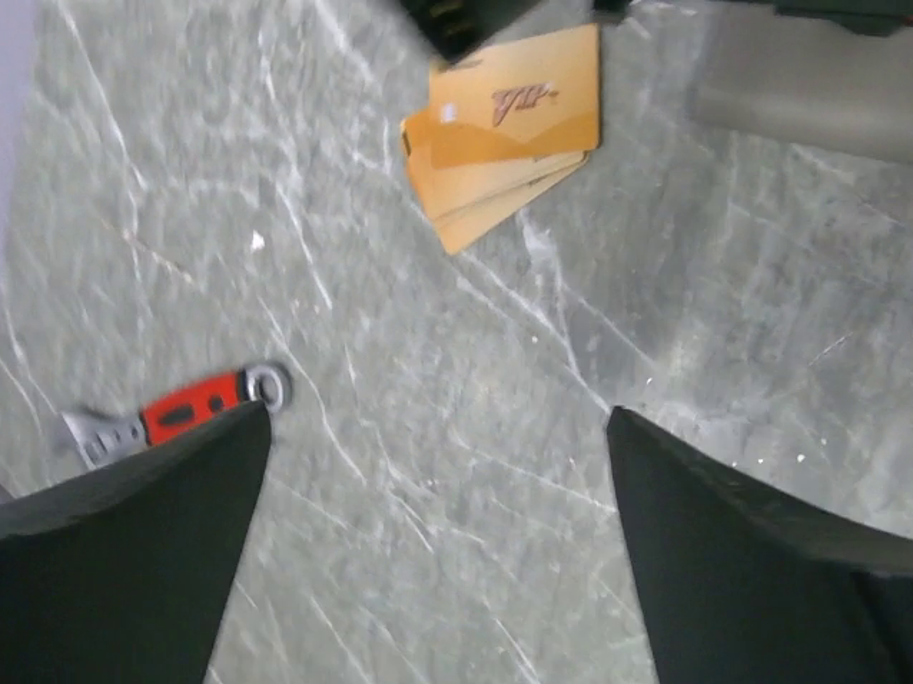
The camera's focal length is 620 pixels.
gripper has to go left to reach the orange card near (515, 96)? Reply YES or NO. NO.
find the forward offset of the orange card near (515, 96) from the fingertips along the gripper's pointing direction
[inches] 7.6 in.
